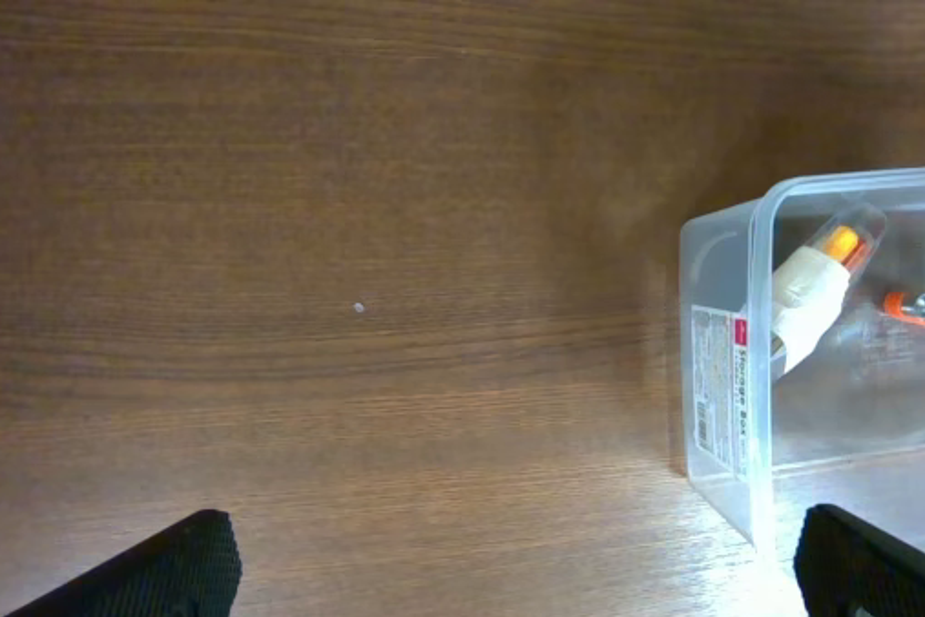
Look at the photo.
Does the container at pixel (x=914, y=429) appear on the right-hand side relative to the gripper? Yes or no?
Yes.

If we only count the gripper's forward direction, how far is the container at pixel (x=914, y=429) from the fingertips?
254 millimeters.

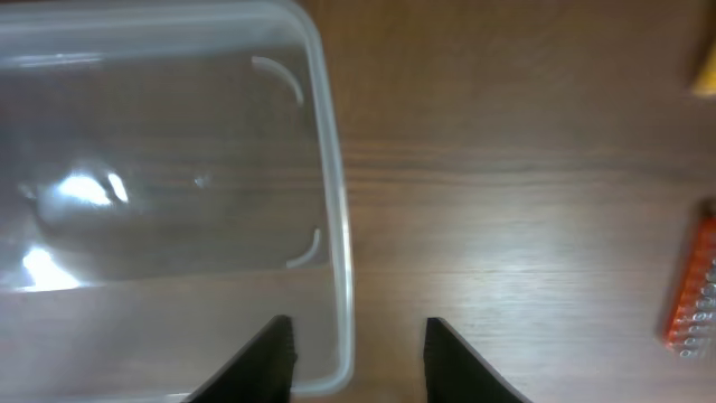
Does the container at pixel (x=175, y=241) appear on the right-hand side relative to the gripper? Yes or no?
No.

If we only count the gripper's forward direction, how far is the container at pixel (x=175, y=241) from the fingertips?
158 millimeters.

